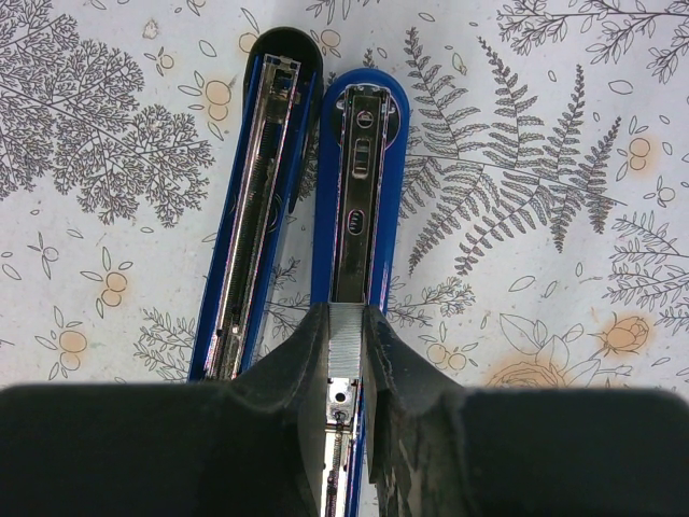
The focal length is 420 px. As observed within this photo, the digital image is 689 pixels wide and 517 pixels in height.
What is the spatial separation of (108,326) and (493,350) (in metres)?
0.179

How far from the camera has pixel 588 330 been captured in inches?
7.57

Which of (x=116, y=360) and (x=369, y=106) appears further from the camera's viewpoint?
(x=116, y=360)

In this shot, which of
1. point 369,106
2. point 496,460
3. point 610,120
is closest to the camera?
point 496,460

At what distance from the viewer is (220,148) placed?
7.11 inches

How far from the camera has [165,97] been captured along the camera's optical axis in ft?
0.582

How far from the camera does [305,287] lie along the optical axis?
19.0cm

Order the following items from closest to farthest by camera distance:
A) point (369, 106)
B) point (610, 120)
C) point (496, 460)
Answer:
point (496, 460), point (369, 106), point (610, 120)

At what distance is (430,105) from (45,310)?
7.72 inches

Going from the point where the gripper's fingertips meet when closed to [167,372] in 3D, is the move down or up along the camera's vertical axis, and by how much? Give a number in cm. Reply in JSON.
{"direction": "down", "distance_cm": 3.3}

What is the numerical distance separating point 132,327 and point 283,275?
0.246 ft

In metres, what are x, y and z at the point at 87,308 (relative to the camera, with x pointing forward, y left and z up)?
(0.192, 0.120, -0.021)

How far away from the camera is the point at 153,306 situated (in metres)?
0.192

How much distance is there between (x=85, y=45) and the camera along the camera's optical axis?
6.85 inches

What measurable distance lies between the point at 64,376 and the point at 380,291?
15.6 centimetres

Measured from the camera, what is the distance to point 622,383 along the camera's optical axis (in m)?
0.196

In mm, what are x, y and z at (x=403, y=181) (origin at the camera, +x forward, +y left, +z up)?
(182, -24, 35)

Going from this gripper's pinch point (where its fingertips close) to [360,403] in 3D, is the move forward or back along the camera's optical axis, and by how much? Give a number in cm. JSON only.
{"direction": "forward", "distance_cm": 2.0}

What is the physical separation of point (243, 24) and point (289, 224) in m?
0.085

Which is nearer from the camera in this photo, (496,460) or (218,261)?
(496,460)

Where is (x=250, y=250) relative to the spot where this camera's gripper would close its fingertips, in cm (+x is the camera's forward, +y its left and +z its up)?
(1.2, 3.7, 2.4)

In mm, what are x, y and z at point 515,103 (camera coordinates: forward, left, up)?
(177, -70, 67)

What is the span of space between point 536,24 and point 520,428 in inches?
7.47

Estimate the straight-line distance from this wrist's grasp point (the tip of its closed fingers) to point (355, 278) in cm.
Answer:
1.5

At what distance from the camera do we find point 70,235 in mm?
187

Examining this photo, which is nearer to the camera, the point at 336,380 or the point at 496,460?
the point at 496,460

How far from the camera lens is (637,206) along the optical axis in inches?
7.21
